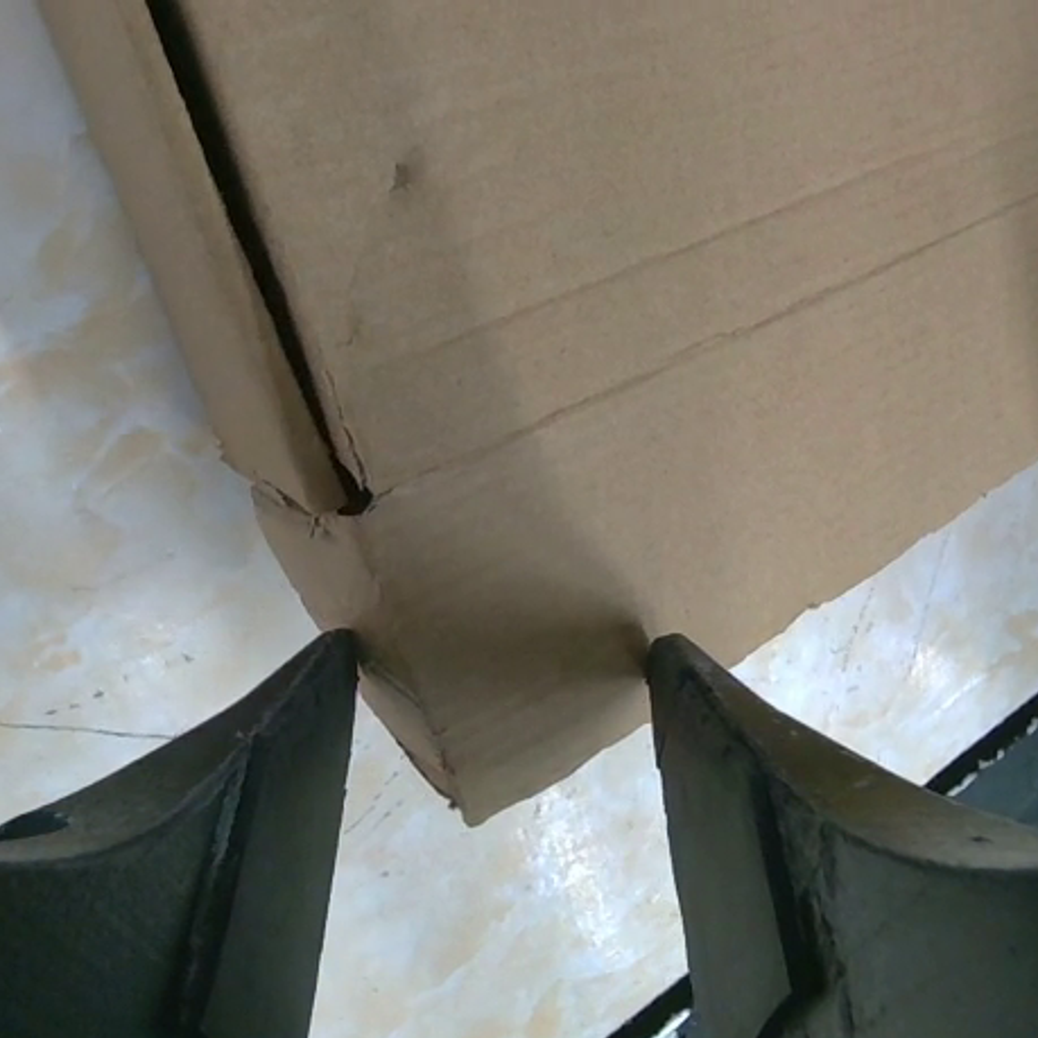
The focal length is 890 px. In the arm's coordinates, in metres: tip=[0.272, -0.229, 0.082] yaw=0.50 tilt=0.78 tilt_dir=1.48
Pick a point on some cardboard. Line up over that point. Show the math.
Cardboard: at (625, 317)
Spot straight below the gripper: (514, 657)
Gap right in the image ≈ 0.018 m
Gap up in the image ≈ 0.055 m
Image right, in the arm's axes = (cos(yaw), sin(yaw)) = (cos(0.50), sin(0.50)) = (0.878, 0.479)
Image up, in the arm's axes = (-sin(yaw), cos(yaw)) = (-0.479, 0.878)
Move = gap right × image right + gap up × image up = 0.018 × (0.878, 0.479) + 0.055 × (-0.479, 0.878) = (-0.011, 0.057) m
Goal = tip + move = (0.272, -0.229) + (-0.011, 0.057) = (0.261, -0.172) m
Length of the move = √((-0.011)² + 0.057²) = 0.058 m
Lined up to begin with (within 0.02 m)? 0.058 ≥ 0.02, so no
